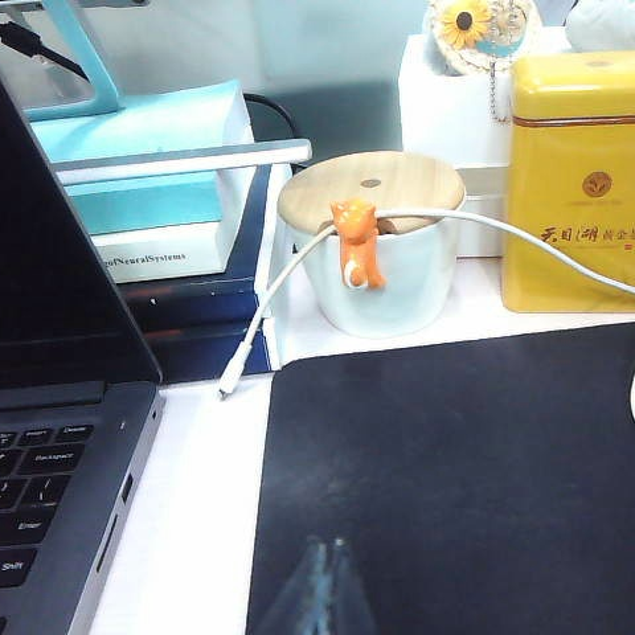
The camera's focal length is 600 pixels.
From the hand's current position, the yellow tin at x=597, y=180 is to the right.
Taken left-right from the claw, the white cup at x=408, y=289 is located 15 mm right.
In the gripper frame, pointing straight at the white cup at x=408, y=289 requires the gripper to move down.
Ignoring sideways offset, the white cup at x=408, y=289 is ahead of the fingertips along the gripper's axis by 231 mm.
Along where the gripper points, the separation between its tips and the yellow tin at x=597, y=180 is 247 mm.
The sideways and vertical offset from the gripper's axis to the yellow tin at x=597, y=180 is 113 mm right and 23 mm down.
